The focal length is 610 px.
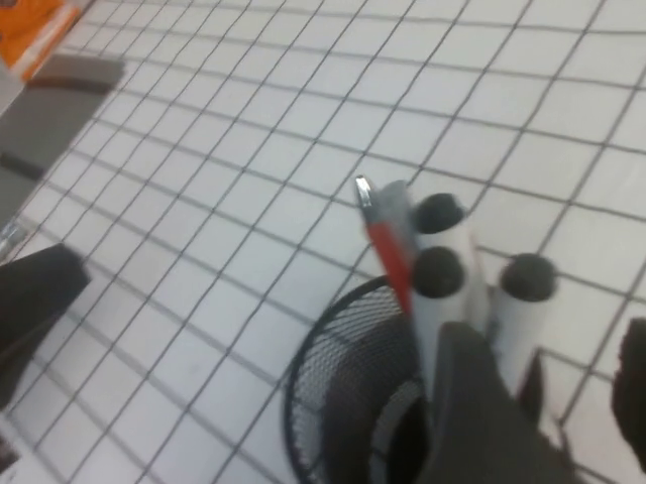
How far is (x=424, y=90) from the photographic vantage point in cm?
42.6

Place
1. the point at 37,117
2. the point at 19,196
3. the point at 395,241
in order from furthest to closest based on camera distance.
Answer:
the point at 37,117 → the point at 19,196 → the point at 395,241

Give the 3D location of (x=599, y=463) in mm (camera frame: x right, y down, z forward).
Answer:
(118, 89, 255)

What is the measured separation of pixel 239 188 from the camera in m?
0.47

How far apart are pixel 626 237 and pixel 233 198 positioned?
27.1cm

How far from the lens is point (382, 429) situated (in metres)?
0.30

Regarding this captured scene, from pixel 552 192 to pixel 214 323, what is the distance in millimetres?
223

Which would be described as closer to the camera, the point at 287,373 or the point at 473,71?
the point at 287,373

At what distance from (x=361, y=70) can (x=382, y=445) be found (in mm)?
290

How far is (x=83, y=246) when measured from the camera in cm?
52.6

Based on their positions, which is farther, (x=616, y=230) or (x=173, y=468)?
(x=173, y=468)

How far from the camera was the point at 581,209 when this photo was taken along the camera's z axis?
321 millimetres

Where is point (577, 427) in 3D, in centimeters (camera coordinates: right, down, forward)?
(11.4, 7.7, 26.7)

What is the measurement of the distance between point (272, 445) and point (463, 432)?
0.896 feet

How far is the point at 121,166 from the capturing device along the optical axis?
1.854ft

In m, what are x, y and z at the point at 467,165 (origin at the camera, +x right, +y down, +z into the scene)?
(0.093, -0.051, 0.373)

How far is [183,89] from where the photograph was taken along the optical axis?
584 millimetres

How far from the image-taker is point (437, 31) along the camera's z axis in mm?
452

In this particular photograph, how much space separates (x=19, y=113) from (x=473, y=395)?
768 millimetres

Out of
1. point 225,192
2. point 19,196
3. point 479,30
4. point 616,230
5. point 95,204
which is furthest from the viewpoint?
point 19,196

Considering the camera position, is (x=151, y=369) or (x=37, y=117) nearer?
(x=151, y=369)

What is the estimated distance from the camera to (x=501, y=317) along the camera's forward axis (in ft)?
0.55
